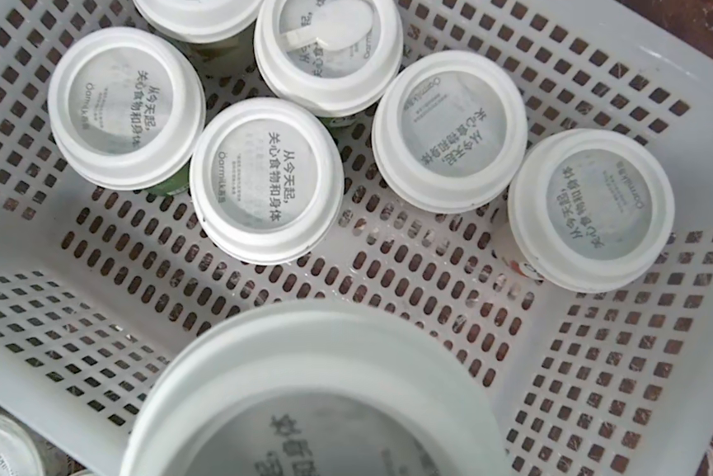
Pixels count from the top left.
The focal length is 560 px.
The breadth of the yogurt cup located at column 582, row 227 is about 6.8 centimetres.
